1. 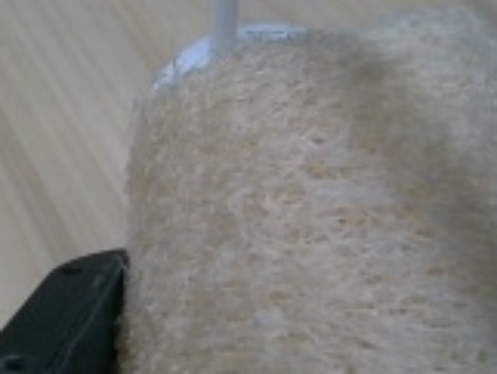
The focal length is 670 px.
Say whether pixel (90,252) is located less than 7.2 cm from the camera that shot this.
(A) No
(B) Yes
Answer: (A) No
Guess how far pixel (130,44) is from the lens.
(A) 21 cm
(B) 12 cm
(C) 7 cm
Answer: (A) 21 cm
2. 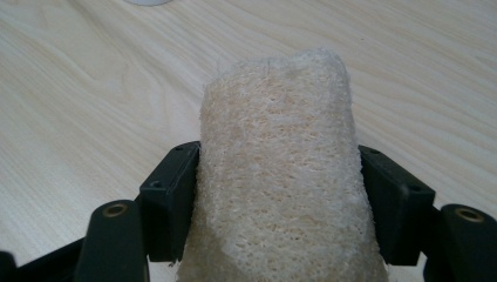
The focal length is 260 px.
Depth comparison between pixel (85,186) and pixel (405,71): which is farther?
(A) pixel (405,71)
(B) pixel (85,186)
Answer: (A) pixel (405,71)
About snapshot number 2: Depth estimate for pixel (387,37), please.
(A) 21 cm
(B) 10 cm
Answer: (A) 21 cm
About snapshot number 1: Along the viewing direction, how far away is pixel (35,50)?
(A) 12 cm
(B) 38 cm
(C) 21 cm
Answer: (C) 21 cm
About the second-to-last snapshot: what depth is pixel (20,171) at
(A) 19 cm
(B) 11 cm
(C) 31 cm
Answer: (A) 19 cm
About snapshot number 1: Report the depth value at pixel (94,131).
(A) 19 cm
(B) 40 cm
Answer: (A) 19 cm
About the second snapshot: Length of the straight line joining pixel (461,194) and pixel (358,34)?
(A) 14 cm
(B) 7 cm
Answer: (A) 14 cm
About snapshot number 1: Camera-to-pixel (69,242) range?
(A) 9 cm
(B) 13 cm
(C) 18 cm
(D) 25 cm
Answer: (C) 18 cm
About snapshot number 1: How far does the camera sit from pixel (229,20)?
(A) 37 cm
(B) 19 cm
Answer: (B) 19 cm
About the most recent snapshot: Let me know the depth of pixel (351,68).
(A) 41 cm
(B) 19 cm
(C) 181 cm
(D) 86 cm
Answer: (B) 19 cm
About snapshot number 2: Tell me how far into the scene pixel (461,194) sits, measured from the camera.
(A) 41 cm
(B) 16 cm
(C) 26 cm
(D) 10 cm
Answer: (B) 16 cm
